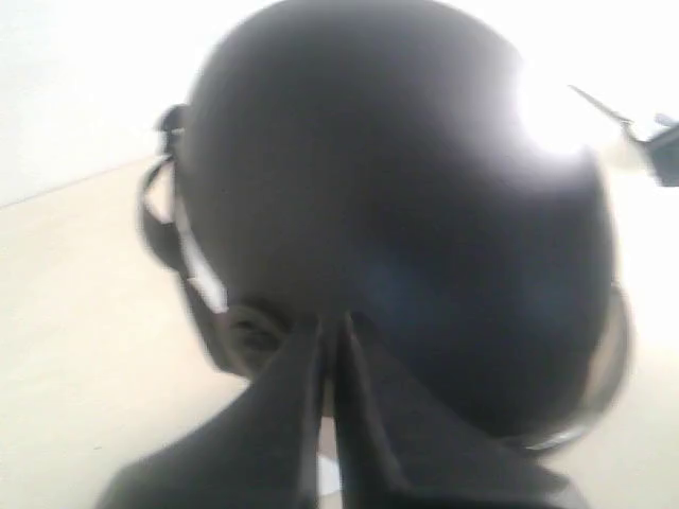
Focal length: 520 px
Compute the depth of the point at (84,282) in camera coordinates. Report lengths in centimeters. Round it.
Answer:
It's roughly 60 centimeters from the lens.
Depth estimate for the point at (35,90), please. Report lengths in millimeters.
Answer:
About 577 millimeters.
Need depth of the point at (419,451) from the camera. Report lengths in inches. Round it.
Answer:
It's 3 inches away.
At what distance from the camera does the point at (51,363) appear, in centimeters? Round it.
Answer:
54 centimeters or so.
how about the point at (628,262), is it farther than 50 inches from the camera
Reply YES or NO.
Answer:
NO
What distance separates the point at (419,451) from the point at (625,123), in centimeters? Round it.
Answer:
Straight line: 90 centimeters.
